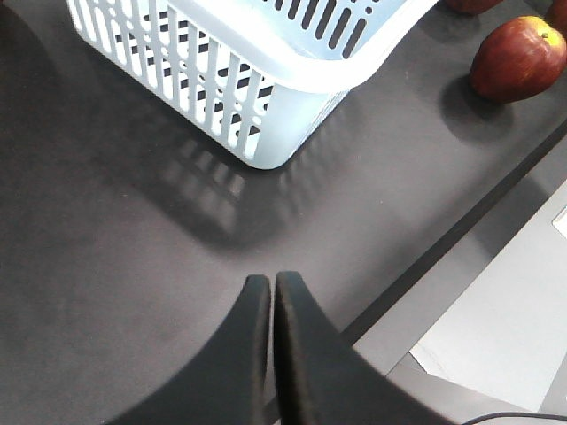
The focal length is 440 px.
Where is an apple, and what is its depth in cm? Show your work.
Location: (518, 62)
Endpoints: (489, 34), (544, 89)
Span in pixels = sqrt((544 - 489)**2 + (89 - 34)**2) = 78 px
Actual span ~ 7.0 cm
Depth = focal length * actual span / span in pixels = 440 * 7.0 / 78 = 39.5 cm
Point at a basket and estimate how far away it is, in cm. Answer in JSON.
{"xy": [229, 46], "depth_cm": 21.8}
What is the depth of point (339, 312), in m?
0.320
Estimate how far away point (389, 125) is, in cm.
41.1
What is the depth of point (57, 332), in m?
0.272
